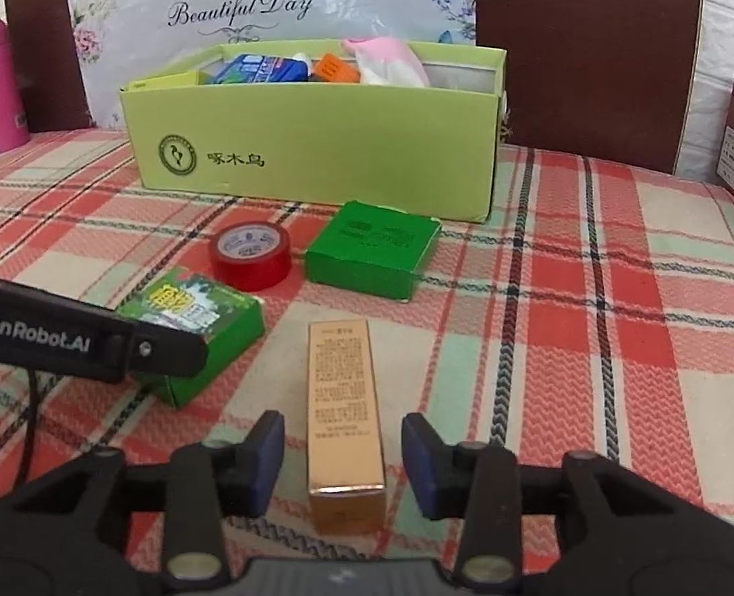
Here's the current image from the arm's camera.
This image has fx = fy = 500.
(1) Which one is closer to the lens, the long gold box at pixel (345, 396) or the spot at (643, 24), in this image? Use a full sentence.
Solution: Between the long gold box at pixel (345, 396) and the spot at (643, 24), the one that comes first in depth is the long gold box at pixel (345, 396).
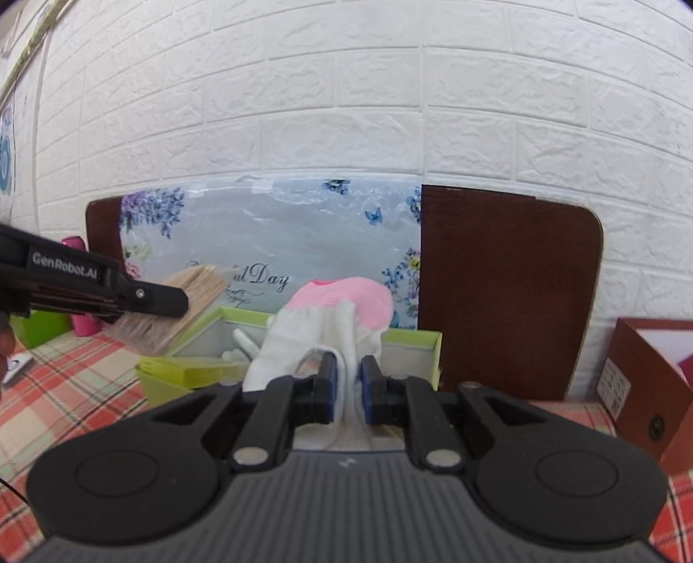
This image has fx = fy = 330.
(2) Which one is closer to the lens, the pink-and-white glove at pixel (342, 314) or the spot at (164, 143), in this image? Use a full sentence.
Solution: Between the pink-and-white glove at pixel (342, 314) and the spot at (164, 143), the one that comes first in depth is the pink-and-white glove at pixel (342, 314).
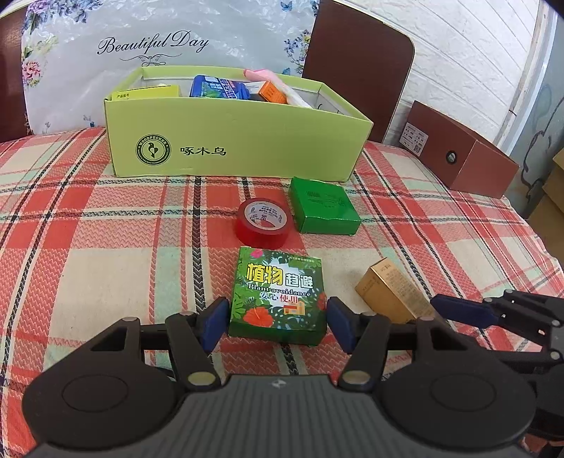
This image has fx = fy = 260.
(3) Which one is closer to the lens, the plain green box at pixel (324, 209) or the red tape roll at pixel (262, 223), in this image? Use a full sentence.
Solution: Between the plain green box at pixel (324, 209) and the red tape roll at pixel (262, 223), the one that comes first in depth is the red tape roll.
